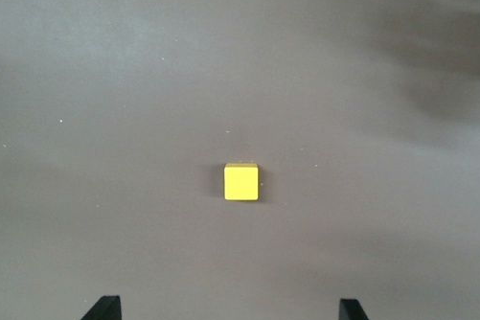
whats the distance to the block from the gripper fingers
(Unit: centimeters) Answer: 39.2 cm from the fingertips.
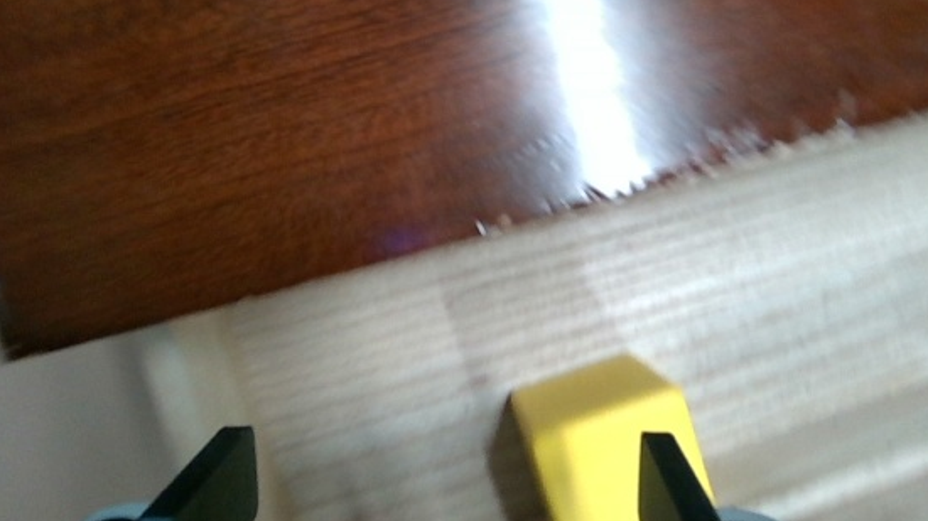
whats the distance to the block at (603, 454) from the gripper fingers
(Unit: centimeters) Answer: 5.5 cm from the fingertips.
